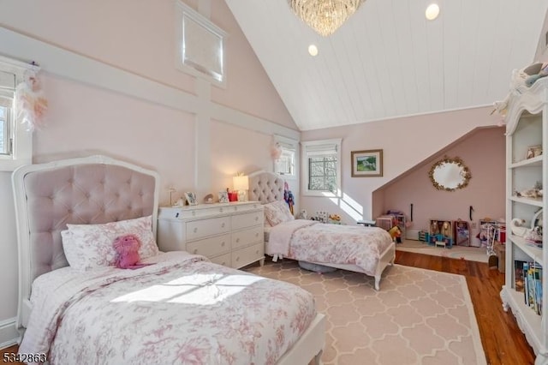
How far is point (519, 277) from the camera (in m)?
2.66
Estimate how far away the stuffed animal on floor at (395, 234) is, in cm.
473.8
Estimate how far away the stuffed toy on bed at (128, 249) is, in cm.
209.4
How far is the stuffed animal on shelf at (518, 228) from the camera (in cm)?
260.2
